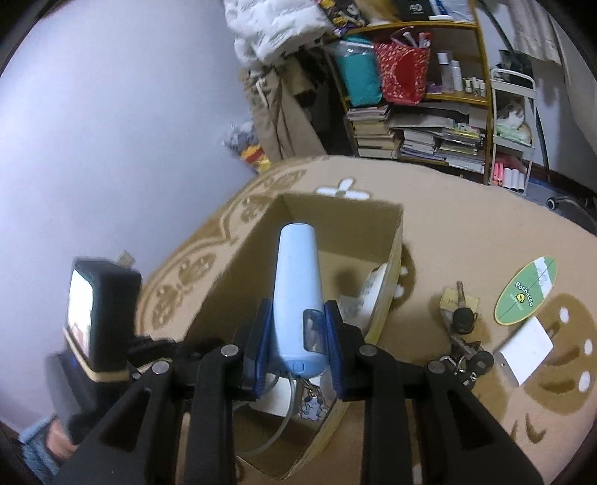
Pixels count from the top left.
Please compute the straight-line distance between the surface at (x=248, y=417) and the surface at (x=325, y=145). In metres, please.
roughly 1.214 metres
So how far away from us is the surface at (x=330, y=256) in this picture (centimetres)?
About 31.1 centimetres.
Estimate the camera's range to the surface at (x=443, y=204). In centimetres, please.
Its depth is about 30.3 centimetres.
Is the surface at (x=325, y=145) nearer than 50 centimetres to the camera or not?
nope
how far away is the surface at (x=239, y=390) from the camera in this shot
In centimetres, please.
Depth: 6.4 centimetres.
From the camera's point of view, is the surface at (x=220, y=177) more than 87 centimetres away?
yep
